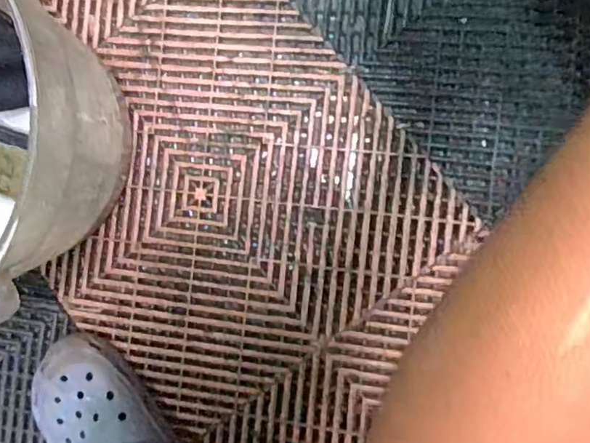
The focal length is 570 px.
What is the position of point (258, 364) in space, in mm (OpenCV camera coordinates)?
(-43, 149, 621)

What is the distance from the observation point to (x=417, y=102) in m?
0.600

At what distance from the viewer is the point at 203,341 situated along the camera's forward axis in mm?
612

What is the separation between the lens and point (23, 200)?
0.312 m

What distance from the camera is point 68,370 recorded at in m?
0.559

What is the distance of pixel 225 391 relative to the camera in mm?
619

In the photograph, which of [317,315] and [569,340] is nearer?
[569,340]

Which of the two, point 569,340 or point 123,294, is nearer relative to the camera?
point 569,340

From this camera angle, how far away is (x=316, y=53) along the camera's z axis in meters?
0.599

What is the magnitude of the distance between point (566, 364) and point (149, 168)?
475 mm

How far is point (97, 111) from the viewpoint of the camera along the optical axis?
1.502 ft

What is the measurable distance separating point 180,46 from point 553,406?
50.2 centimetres

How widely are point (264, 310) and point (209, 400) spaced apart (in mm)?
112

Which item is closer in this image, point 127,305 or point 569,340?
point 569,340

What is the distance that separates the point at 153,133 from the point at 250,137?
0.106 m

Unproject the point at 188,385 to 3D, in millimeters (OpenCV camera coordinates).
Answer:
(-116, 172, 611)

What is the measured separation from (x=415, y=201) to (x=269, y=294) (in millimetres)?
174

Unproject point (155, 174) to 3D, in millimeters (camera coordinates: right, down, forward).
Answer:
(-154, -52, 606)

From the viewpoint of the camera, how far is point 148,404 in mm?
583

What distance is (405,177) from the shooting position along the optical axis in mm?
603

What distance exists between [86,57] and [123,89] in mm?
130
